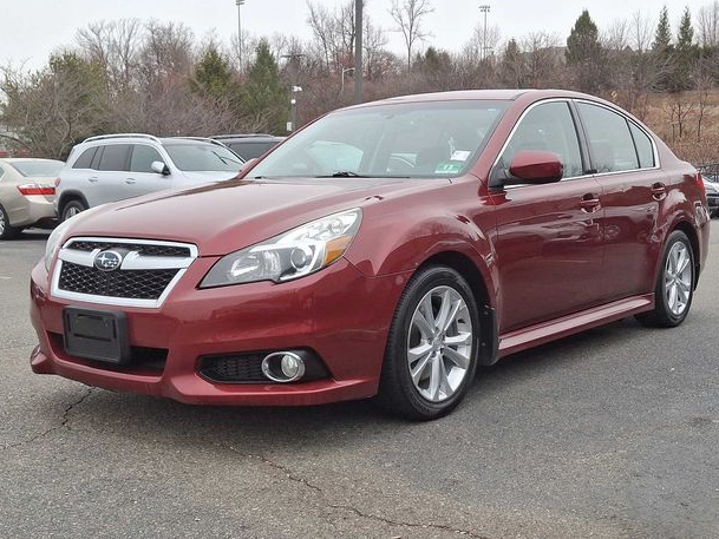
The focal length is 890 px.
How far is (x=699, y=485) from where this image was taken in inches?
132

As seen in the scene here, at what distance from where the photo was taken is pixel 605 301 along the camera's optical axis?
18.0ft

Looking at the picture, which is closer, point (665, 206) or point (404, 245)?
point (404, 245)

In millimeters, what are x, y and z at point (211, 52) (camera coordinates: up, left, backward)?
(12390, 8417, -50596)

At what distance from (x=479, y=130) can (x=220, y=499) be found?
8.46 feet

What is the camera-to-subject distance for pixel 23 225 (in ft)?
50.6

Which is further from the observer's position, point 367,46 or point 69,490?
point 367,46

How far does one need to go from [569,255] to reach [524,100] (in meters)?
0.94

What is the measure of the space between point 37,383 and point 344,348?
208 cm

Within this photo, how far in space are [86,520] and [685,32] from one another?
7093 centimetres

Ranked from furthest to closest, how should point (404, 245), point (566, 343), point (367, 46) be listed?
1. point (367, 46)
2. point (566, 343)
3. point (404, 245)

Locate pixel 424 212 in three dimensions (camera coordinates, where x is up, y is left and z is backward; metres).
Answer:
(0.26, -0.30, -4.12)

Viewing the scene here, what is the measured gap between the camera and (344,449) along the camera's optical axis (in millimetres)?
3757

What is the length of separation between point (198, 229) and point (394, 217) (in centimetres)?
87

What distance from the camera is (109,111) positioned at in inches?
1203

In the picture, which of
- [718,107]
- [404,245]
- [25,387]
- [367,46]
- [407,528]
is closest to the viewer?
[407,528]

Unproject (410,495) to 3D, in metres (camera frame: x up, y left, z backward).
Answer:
(-0.84, -0.19, -3.26)

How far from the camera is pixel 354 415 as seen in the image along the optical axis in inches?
166

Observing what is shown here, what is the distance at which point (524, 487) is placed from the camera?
131 inches

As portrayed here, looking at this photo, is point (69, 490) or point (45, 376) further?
point (45, 376)

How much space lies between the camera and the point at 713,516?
10.1ft

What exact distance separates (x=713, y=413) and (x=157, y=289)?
269 centimetres

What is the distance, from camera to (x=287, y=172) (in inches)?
203
